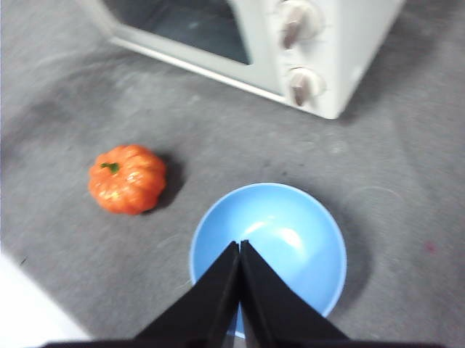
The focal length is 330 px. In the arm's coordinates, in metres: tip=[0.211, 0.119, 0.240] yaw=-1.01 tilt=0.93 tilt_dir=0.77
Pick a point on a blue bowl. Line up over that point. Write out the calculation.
Blue bowl: at (267, 251)
Going straight down, the gripper lands at: (298, 320)
Error right in the picture: about -0.025 m
Error up in the picture: about 0.064 m
Picture right, in the arm's axes = (cos(yaw), sin(yaw)) = (cos(-1.01), sin(-1.01)) = (0.532, -0.847)
Picture up, in the arm's axes = (-sin(yaw), cos(yaw)) = (0.847, 0.532)
Move = error right * picture right + error up * picture up = -0.025 * (0.532, -0.847) + 0.064 * (0.847, 0.532) = (0.041, 0.055) m
Goal = tip + move = (0.211, 0.119) + (0.041, 0.055) = (0.252, 0.174) m
Distance to move = sqrt(0.041^2 + 0.055^2) = 0.069 m
Lined up before moving (within 0.02 m)? 0.069 >= 0.02, so no
